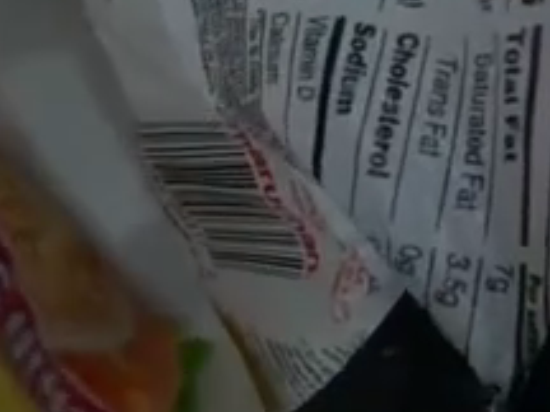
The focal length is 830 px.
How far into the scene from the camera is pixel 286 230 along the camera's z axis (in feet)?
0.316

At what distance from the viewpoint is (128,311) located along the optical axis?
19.6 centimetres

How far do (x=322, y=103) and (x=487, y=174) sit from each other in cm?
1.8

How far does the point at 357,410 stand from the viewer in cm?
6.4

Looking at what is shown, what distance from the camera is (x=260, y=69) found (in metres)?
0.085

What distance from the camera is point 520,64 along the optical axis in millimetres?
75

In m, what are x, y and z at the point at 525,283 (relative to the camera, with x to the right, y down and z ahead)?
(0.024, 0.007, 0.077)

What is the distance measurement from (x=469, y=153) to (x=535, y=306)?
0.016 metres

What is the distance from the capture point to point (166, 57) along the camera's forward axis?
3.70 inches

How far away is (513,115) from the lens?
0.076 m

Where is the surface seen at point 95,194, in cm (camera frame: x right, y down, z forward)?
(-3.9, -0.3, 19.4)

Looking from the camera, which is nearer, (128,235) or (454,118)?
(454,118)

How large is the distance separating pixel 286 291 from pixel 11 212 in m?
0.086

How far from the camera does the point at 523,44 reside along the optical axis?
0.074 m

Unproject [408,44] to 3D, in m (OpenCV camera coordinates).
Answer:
(0.013, -0.016, 0.079)

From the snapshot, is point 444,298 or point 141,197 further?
point 141,197

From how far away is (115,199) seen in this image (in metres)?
0.196

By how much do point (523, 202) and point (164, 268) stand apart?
0.140m
